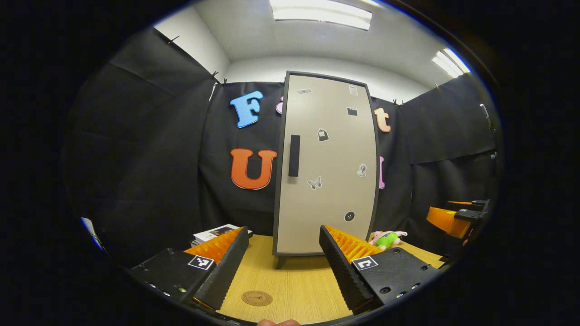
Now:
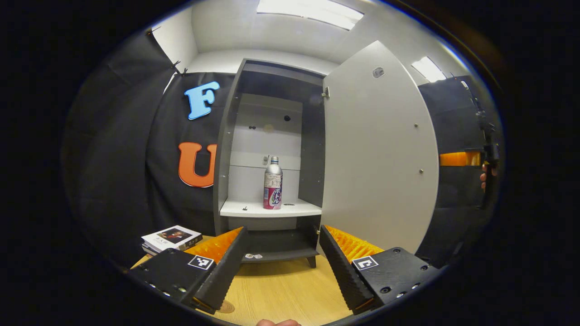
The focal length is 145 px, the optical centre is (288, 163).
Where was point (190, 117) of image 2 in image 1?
[239, 125]
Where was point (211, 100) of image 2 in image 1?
[257, 109]
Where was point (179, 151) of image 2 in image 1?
[231, 156]
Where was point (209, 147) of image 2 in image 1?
[260, 153]
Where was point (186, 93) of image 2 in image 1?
[232, 102]
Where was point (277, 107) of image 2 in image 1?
hidden
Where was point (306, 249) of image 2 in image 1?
hidden
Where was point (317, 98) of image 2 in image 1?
hidden
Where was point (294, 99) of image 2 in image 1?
hidden
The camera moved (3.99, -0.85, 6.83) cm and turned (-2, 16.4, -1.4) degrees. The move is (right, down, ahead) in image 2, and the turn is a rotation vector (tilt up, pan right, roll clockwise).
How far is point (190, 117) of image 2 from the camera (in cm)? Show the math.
Match in image 1: (239, 125)
Lens distortion: too large to triangulate
Depth by eye ~ 73.4 cm
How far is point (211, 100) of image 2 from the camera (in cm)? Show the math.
Match in image 1: (257, 109)
Lens distortion: too large to triangulate
Depth by eye ~ 78.0 cm
